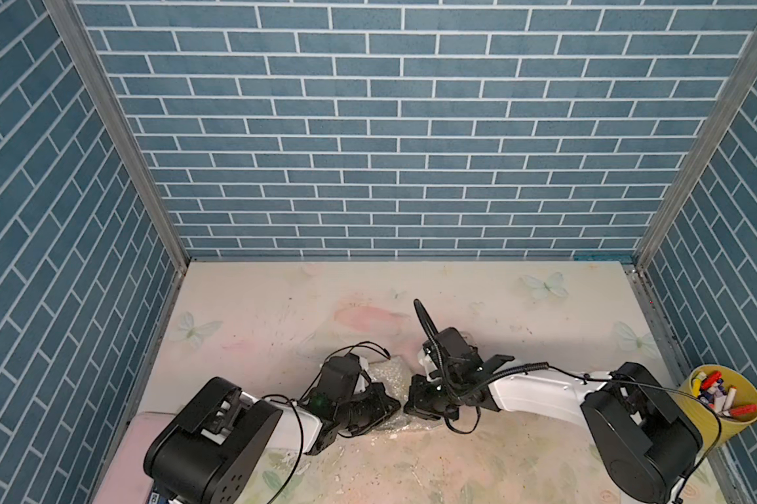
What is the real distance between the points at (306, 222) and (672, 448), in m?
0.92
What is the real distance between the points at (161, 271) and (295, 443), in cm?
73.5
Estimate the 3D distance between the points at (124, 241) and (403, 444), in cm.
72.1
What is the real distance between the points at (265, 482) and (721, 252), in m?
1.00
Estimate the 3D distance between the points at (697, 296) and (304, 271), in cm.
90.7
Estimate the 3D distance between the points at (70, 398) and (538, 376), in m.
0.78
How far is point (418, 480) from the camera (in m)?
0.88
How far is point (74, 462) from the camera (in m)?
0.85
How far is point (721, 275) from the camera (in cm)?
98.0
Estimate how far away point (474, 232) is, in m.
1.21
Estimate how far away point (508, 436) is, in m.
0.94
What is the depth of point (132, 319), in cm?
105.5
